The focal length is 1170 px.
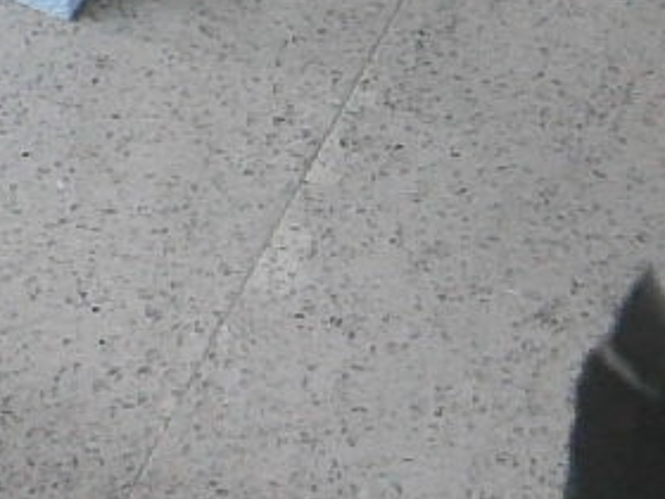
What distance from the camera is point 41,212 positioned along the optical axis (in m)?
0.351

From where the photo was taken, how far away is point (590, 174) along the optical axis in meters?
0.398

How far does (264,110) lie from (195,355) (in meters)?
0.093

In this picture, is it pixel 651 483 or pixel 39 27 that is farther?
pixel 39 27

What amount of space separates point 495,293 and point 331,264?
0.050 metres

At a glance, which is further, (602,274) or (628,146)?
(628,146)

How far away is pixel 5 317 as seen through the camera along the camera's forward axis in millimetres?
330

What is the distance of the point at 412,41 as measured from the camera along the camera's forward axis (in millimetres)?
416

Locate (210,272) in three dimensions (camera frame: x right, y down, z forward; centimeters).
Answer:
(-3.6, 0.7, 35.1)

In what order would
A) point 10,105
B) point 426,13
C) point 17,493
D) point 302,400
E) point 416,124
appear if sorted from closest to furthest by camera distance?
point 17,493 < point 302,400 < point 10,105 < point 416,124 < point 426,13

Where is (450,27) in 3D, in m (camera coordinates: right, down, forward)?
(0.042, -0.079, 0.423)

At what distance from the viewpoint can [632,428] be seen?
0.353 feet

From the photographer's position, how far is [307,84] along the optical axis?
15.63 inches

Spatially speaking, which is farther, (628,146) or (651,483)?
(628,146)

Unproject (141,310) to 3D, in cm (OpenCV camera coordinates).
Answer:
(-5.5, 1.8, 34.0)

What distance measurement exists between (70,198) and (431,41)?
144 millimetres

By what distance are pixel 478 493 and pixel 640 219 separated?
0.368 feet

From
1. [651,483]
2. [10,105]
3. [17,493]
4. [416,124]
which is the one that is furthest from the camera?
[416,124]

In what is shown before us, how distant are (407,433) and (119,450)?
0.261 ft

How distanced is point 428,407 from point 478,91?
121mm

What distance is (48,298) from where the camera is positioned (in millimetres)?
336

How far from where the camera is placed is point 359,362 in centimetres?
34.5

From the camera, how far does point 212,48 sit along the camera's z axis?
398 mm
